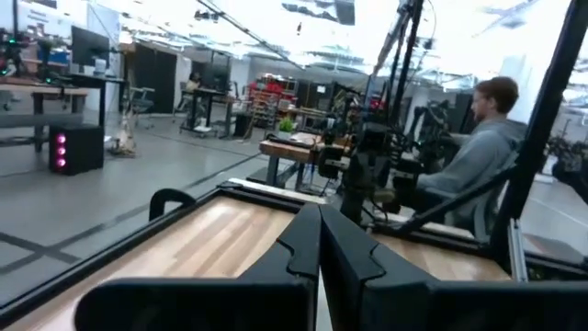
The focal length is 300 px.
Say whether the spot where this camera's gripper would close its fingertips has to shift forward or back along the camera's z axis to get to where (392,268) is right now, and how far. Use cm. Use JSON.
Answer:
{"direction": "back", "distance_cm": 4.7}

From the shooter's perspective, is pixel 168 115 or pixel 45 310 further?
pixel 168 115

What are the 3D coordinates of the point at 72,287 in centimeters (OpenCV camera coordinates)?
(-30.5, 16.3, 40.1)

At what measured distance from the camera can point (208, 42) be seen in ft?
17.851

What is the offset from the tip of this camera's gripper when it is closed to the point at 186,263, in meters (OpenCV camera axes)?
(-0.195, 0.143, 0.393)

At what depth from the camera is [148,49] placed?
497.3 centimetres

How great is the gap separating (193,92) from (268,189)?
5.002 m

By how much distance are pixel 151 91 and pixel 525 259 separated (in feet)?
18.459

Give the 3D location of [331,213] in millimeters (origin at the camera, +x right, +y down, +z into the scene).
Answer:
(11, 15, 98)

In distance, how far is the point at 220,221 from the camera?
2.251 ft

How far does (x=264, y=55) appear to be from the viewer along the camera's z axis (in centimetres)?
534.5

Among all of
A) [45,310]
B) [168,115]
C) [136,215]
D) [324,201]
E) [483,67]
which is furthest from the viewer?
[168,115]

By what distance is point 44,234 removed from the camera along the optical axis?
204.3 centimetres

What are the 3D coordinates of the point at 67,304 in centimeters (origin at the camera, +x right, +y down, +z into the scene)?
(-28.9, 17.3, 37.1)

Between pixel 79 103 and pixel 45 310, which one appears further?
pixel 79 103

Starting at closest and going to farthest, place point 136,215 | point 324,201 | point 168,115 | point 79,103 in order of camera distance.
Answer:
point 324,201
point 136,215
point 79,103
point 168,115

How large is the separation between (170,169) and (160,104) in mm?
2002

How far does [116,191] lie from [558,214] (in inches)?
198.43

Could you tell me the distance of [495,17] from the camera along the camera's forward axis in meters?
4.167

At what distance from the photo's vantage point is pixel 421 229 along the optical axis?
2.572ft

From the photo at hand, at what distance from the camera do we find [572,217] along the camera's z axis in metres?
3.526

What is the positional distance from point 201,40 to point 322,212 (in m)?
6.090

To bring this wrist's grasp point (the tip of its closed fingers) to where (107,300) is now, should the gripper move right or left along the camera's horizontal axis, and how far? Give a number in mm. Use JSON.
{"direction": "left", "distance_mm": 32}

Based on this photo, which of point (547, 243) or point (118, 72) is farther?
point (118, 72)

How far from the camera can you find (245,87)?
5538 millimetres

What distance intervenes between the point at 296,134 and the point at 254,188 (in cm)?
126.7

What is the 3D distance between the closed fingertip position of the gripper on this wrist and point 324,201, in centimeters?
78.6
